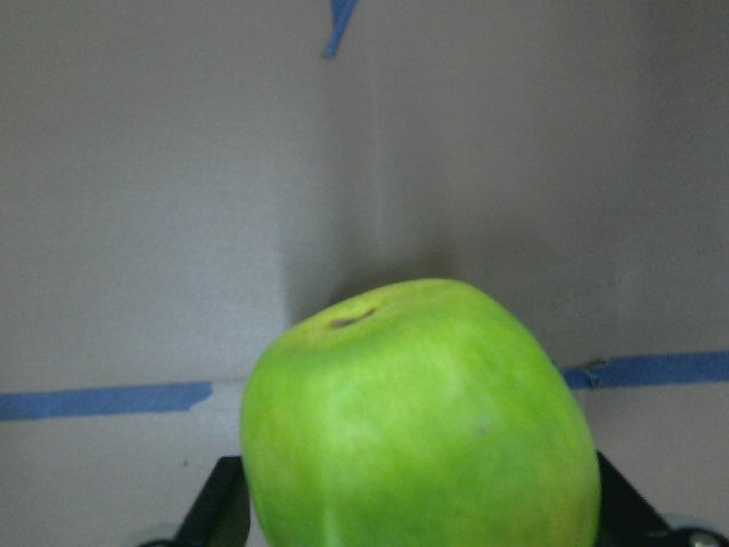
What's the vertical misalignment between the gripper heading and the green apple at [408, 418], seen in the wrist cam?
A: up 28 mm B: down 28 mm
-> A
